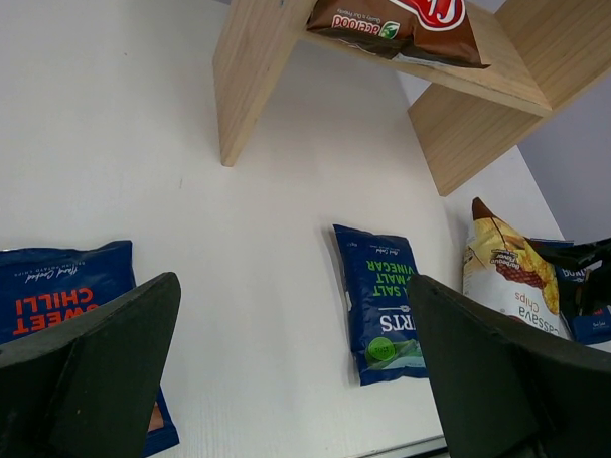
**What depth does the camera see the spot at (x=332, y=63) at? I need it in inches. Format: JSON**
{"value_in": 28.6}

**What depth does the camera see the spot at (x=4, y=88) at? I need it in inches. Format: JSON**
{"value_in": 16.6}

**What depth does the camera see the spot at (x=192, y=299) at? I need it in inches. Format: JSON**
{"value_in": 15.9}

